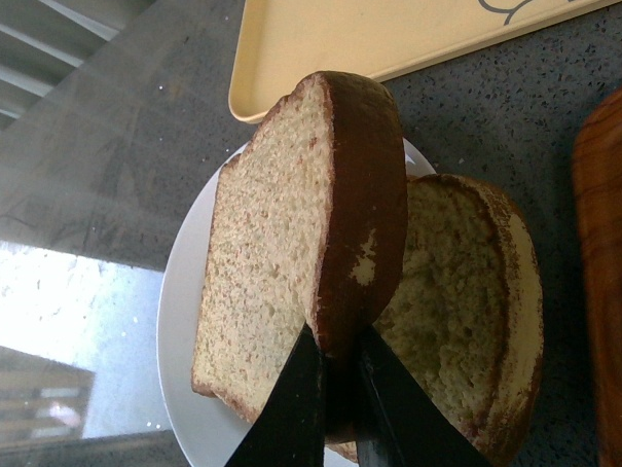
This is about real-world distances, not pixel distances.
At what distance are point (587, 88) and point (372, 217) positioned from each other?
0.14 m

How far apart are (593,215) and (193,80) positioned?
1.193 feet

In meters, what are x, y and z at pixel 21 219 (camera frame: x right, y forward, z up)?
(-0.466, 0.646, 0.022)

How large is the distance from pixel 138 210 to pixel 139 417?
19.4 cm

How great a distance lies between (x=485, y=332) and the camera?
0.11 metres

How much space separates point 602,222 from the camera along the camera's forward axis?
148mm

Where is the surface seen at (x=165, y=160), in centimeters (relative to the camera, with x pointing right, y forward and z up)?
(-14.3, 39.7, 7.1)

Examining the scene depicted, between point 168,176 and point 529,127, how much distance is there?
1.019 ft

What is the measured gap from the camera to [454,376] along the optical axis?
0.08 meters

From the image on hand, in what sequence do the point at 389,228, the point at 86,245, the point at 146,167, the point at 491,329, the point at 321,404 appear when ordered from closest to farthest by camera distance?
1. the point at 321,404
2. the point at 389,228
3. the point at 491,329
4. the point at 146,167
5. the point at 86,245

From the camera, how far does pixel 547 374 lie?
150 millimetres

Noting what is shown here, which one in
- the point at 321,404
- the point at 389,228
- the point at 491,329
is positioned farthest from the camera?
the point at 491,329

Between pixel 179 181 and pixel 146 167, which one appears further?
pixel 146 167

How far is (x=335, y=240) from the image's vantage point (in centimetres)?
8.6

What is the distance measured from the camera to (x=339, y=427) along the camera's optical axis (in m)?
0.09

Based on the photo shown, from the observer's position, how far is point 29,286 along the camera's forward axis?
1.797ft

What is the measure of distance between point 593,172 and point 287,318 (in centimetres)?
12.9

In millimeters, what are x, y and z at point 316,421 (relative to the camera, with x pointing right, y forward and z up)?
(1, 65, -30)

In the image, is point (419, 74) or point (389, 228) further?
point (419, 74)

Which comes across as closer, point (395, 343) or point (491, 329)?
point (491, 329)

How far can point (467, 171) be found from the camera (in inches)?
7.55

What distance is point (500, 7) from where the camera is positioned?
7.92 inches

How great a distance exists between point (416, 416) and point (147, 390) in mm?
307
